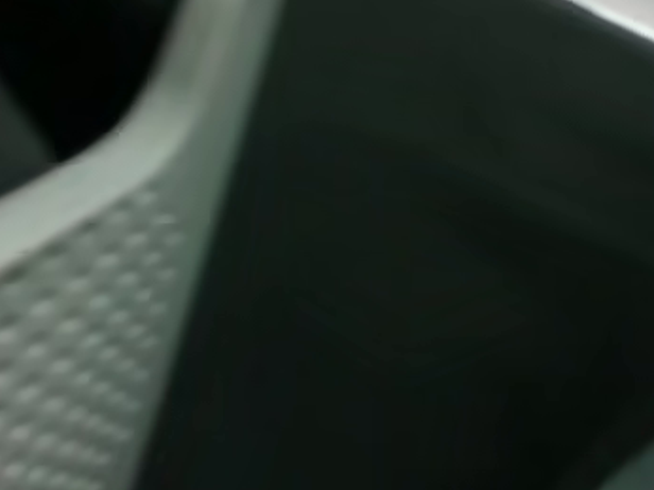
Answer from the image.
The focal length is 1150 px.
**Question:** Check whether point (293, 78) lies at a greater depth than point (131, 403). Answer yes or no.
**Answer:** Yes.

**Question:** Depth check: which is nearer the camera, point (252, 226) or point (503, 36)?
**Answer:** In the depth comparison of point (252, 226) and point (503, 36), the closer one is point (252, 226).

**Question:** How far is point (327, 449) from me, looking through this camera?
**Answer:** Point (327, 449) sits 39.8 centimetres from the camera.

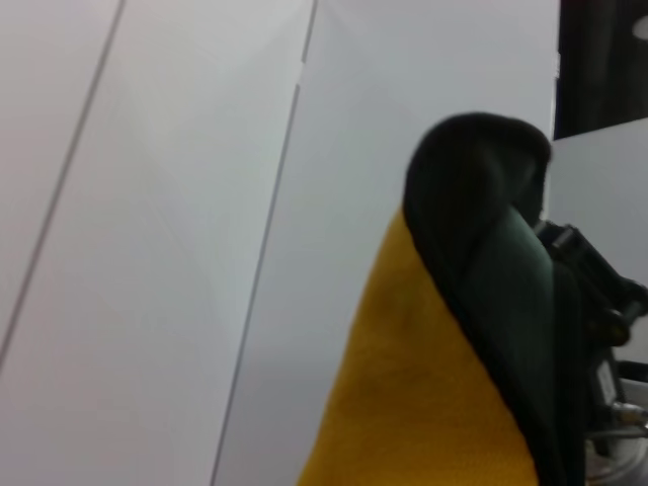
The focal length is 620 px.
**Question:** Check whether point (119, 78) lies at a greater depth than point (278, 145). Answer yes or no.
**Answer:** No.

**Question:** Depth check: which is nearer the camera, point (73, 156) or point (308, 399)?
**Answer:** In the depth comparison of point (73, 156) and point (308, 399), the closer one is point (73, 156).

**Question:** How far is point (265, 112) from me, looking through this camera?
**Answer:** Point (265, 112) sits 84.6 centimetres from the camera.

